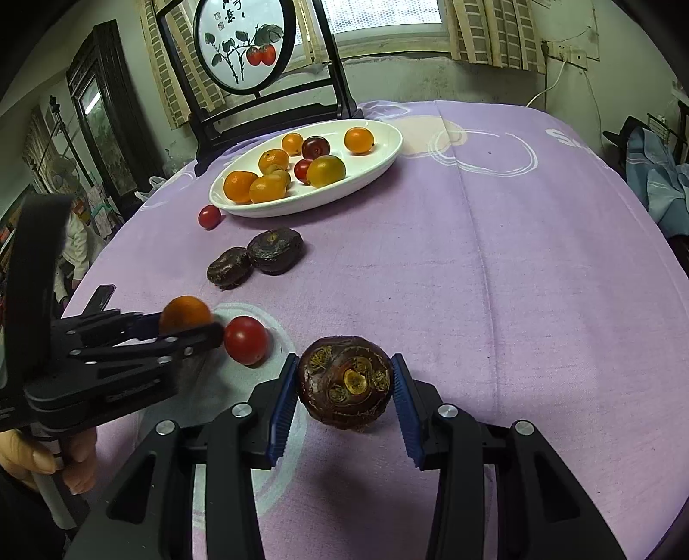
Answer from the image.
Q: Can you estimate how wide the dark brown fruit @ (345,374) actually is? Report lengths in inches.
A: 1.5 inches.
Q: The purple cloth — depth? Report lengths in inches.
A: 6.7 inches.
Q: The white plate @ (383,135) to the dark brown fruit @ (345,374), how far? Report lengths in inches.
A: 12.9 inches.
